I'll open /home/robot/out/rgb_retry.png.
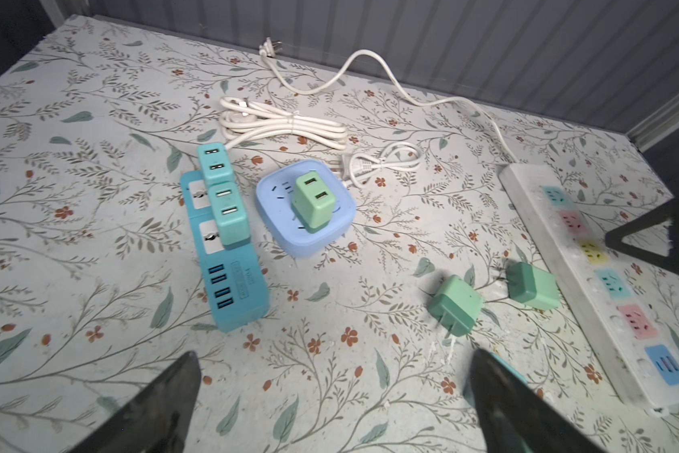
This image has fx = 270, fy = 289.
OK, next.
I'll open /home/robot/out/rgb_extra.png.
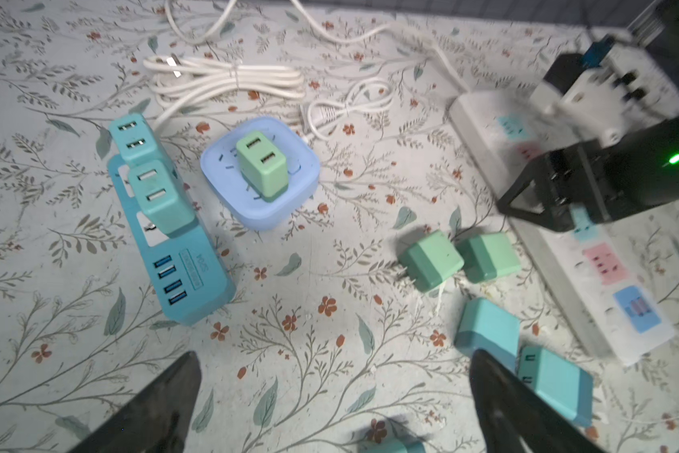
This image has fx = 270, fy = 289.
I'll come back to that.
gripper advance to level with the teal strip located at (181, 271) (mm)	113
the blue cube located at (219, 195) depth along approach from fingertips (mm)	177
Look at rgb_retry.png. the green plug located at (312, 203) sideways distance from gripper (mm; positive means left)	17
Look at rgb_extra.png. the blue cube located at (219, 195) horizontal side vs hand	left
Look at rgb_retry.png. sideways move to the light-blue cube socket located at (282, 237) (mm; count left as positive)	52
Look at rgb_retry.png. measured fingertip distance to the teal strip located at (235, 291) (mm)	171
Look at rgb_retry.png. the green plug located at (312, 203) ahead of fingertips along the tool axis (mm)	167
